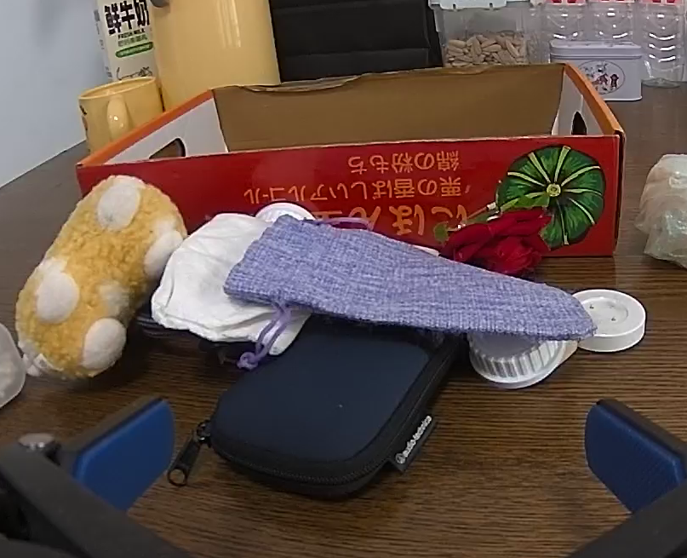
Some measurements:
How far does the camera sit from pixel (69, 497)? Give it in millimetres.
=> 73 mm
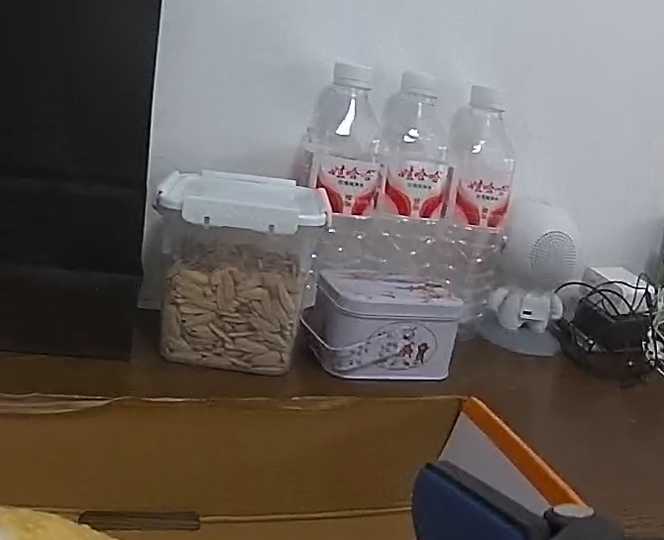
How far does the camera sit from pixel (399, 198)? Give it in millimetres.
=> 619 mm
